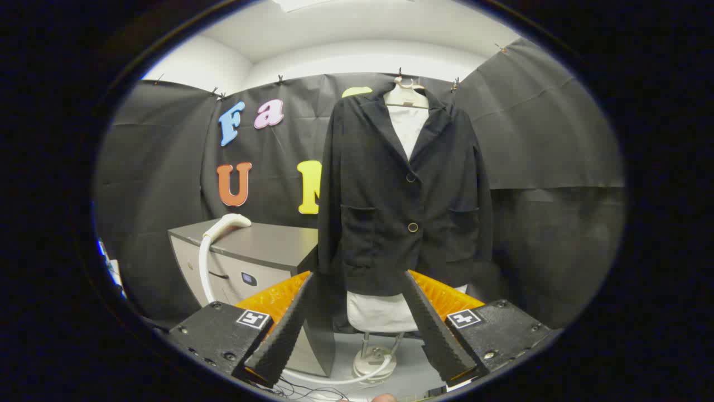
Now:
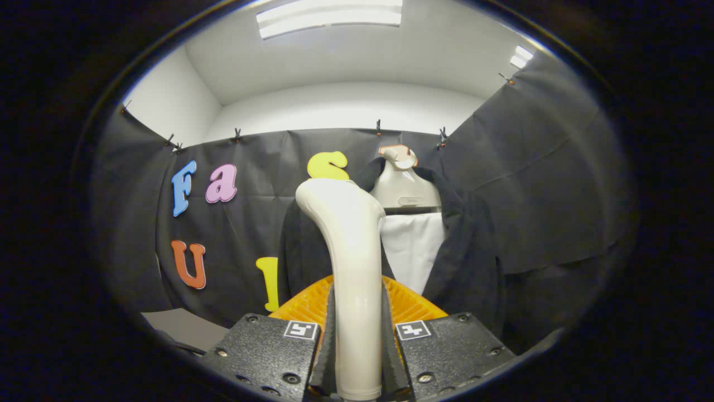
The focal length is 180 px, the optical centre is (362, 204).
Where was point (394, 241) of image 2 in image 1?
[397, 117]
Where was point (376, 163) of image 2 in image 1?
[388, 84]
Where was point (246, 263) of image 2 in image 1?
[288, 169]
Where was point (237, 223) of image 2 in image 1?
[283, 139]
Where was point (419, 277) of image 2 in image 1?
[412, 137]
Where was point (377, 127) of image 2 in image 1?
[399, 72]
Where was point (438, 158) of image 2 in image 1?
[450, 98]
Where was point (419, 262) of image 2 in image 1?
[413, 129]
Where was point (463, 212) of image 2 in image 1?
[443, 110]
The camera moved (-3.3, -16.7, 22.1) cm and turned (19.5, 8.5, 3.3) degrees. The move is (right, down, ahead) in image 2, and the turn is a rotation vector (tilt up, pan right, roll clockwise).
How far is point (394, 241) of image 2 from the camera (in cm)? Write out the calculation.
In image 1: (397, 117)
Lens distortion: too large to triangulate
Depth by eye ≈ 25.5 cm
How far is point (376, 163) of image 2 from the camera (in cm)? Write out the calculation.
In image 1: (388, 84)
Lens distortion: too large to triangulate
Depth by eye ≈ 32.6 cm
